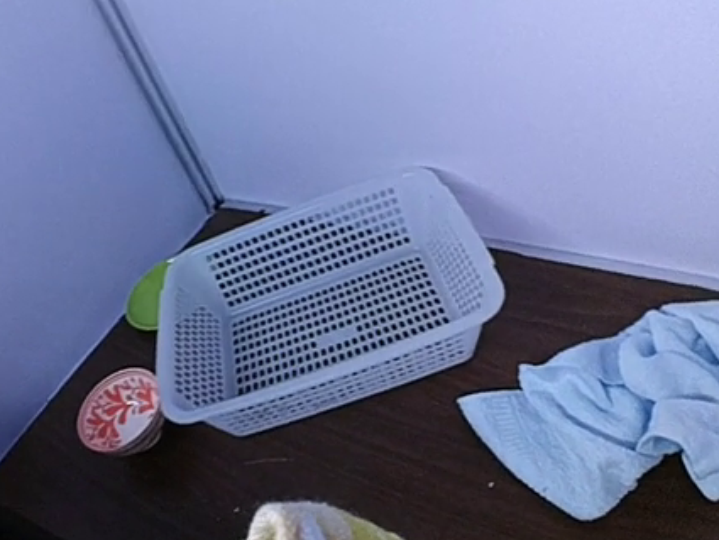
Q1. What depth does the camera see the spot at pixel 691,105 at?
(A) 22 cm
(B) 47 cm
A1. (B)

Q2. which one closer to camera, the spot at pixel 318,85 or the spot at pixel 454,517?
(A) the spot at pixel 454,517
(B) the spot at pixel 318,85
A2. (A)

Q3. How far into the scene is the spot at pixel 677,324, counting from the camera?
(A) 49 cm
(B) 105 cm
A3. (A)

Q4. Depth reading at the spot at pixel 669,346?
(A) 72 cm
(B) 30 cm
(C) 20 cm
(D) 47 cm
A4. (D)

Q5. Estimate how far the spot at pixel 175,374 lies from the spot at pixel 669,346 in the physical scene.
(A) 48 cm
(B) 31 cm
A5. (A)

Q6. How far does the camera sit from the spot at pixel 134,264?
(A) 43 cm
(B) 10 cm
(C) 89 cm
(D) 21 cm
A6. (C)

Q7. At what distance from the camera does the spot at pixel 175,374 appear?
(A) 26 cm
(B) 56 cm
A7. (B)

